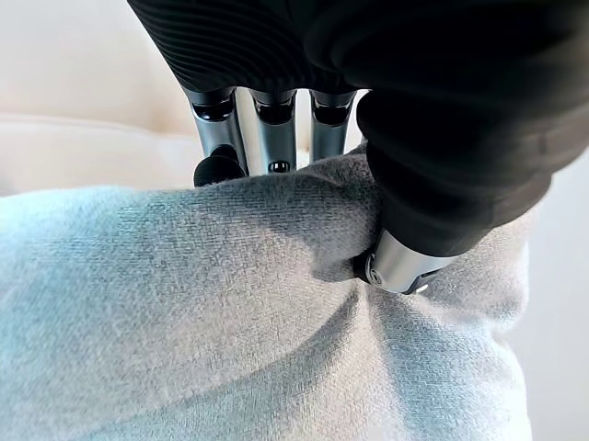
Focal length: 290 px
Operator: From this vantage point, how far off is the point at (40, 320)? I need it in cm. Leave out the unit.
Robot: 7.6
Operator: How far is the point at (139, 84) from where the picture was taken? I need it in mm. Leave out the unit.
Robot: 396
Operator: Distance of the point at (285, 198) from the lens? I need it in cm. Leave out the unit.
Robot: 7.2
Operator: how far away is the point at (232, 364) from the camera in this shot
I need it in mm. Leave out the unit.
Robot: 86
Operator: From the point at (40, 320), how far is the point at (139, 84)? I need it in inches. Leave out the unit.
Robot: 16.7
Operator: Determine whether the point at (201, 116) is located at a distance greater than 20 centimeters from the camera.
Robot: No.
